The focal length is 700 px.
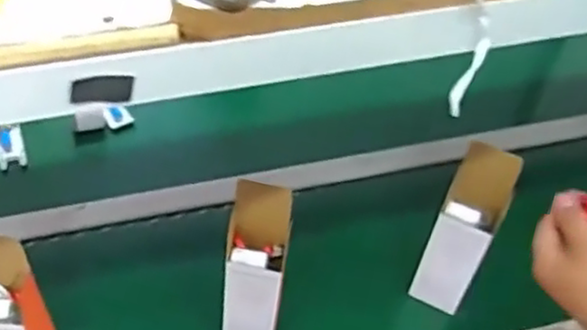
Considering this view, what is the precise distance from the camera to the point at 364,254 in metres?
1.011

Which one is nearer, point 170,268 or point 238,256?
point 238,256

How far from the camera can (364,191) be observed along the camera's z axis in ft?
3.294

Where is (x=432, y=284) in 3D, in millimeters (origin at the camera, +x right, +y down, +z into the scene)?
(176, 153, 898)

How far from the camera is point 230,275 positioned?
0.767 meters

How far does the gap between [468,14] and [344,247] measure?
1.865 feet

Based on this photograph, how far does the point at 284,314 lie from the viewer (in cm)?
99.3

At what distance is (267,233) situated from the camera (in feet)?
2.489

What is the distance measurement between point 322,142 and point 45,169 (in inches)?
18.09

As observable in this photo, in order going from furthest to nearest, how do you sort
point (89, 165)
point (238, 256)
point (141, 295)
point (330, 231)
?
point (89, 165)
point (330, 231)
point (141, 295)
point (238, 256)

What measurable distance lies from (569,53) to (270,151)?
80.3 centimetres

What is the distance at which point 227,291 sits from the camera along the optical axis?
780 mm

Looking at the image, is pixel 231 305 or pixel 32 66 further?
pixel 231 305

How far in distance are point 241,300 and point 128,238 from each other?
0.241m

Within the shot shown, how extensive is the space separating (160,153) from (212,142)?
0.089 m

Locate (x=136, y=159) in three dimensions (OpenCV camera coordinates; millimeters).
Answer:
(-262, -9, 1139)

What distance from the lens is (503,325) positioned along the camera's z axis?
113.7 cm

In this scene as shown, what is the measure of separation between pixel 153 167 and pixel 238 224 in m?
0.430

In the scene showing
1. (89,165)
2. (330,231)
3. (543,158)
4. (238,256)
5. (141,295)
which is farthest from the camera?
(543,158)

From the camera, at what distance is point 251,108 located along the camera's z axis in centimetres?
116.3

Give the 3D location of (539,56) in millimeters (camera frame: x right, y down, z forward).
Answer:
(551, -243, 1628)

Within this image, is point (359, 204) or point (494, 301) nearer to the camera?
point (359, 204)

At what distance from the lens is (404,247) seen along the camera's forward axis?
101.9 centimetres
